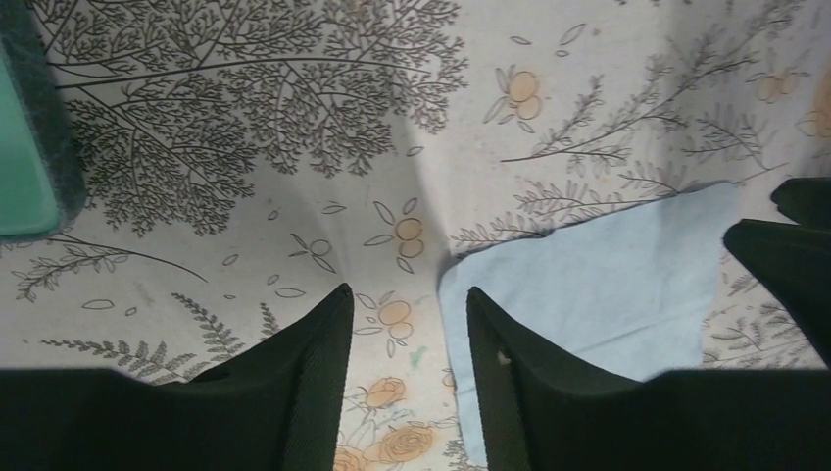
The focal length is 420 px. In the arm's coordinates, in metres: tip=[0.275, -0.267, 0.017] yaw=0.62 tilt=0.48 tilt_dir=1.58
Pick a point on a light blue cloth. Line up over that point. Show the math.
Light blue cloth: at (607, 285)
Going straight down, the gripper lands at: (402, 275)
Gap right in the image ≈ 0.095 m
Gap up in the image ≈ -0.021 m
Image right, in the arm's axes = (cos(yaw), sin(yaw)) = (cos(0.62), sin(0.62)) = (0.814, 0.581)
Image up, in the arm's axes = (-sin(yaw), cos(yaw)) = (-0.581, 0.814)
Move = gap right × image right + gap up × image up = 0.095 × (0.814, 0.581) + (-0.021) × (-0.581, 0.814) = (0.090, 0.038) m
New position = tip + move = (0.275, -0.267) + (0.090, 0.038) = (0.365, -0.229) m
Length of the move = √(0.090² + 0.038²) = 0.098 m
Lined up already (within 0.02 m)? 0.098 ≥ 0.02, so no
